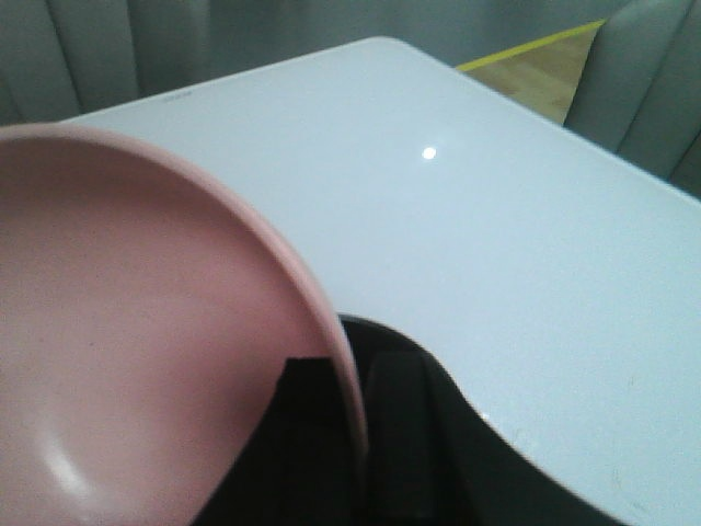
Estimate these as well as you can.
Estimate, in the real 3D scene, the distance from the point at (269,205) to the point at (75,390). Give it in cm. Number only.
41.9
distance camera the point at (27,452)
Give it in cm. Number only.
14.6
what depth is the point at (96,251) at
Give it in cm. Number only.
13.5
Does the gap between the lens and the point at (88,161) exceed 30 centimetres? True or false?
False
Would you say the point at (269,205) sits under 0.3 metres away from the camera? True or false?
False
